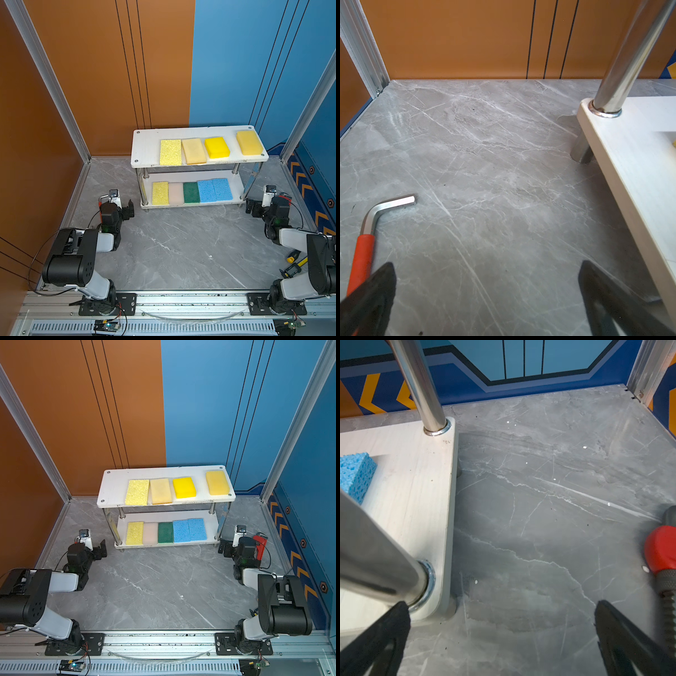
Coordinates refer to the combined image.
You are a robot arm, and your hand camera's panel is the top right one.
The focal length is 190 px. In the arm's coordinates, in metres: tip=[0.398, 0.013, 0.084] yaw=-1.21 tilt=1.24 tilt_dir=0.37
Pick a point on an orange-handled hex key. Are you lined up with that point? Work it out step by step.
Orange-handled hex key: at (362, 255)
Going straight down, the gripper lands at: (490, 302)
Error right in the picture: about -0.109 m
Error up in the picture: about 0.031 m
Picture right, in the arm's axes = (cos(yaw), sin(yaw)) = (cos(-1.21), sin(-1.21)) = (0.353, -0.936)
Picture up, in the arm's axes = (-sin(yaw), cos(yaw)) = (0.936, 0.353)
Move = error right * picture right + error up * picture up = -0.109 * (0.353, -0.936) + 0.031 * (0.936, 0.353) = (-0.009, 0.113) m
Goal = tip + move = (0.398, 0.013) + (-0.009, 0.113) = (0.389, 0.126) m
Length of the move = sqrt((-0.009)^2 + 0.113^2) = 0.113 m
Lined up (within 0.02 m)? 0.113 >= 0.02, so no
